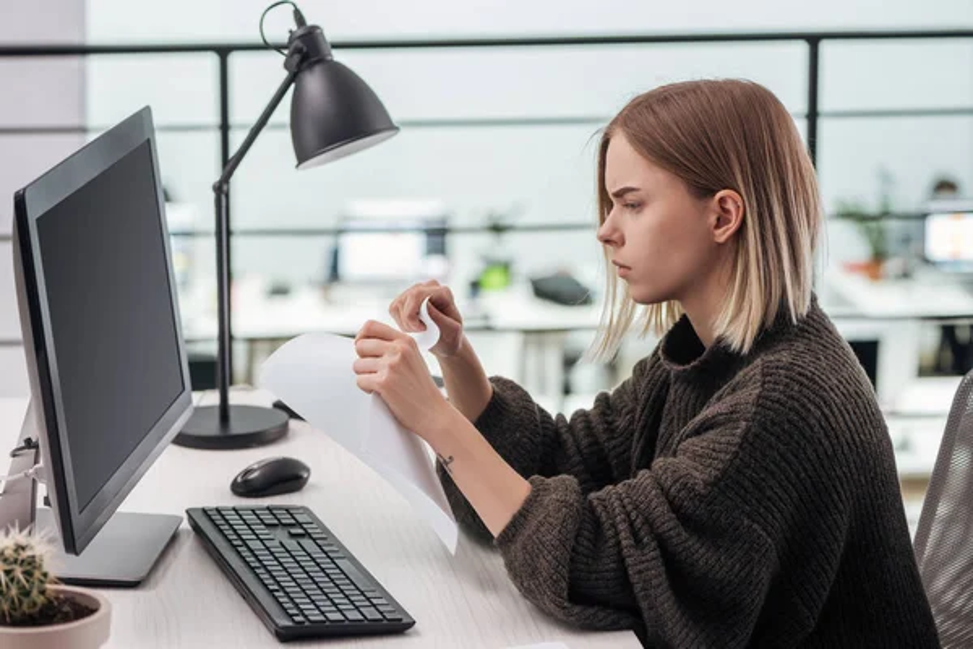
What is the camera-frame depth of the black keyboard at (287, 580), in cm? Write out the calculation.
Edges: (186, 510), (414, 625)
Physical size across the line of sight ≈ 26.6 cm
Size in the image = √((414 − 186)² + (625 − 510)²) = 255 px
Focal length ≈ 1980 px
Depth = focal length × physical size / size in the image = 1980 × 26.6 / 255 = 206.5 cm
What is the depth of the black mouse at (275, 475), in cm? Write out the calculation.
Edges: (230, 483), (310, 471)
Physical size across the line of sight ≈ 9.8 cm
Size in the image = √((310 − 230)² + (483 − 471)²) = 81 px
Depth = focal length × physical size / size in the image = 1980 × 9.8 / 81 = 239.6 cm
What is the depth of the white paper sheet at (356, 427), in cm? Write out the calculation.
Edges: (259, 371), (458, 544)
Physical size across the line of sight ≈ 27.7 cm
Size in the image = √((458 − 259)² + (544 − 371)²) = 264 px
Depth = focal length × physical size / size in the image = 1980 × 27.7 / 264 = 207.8 cm
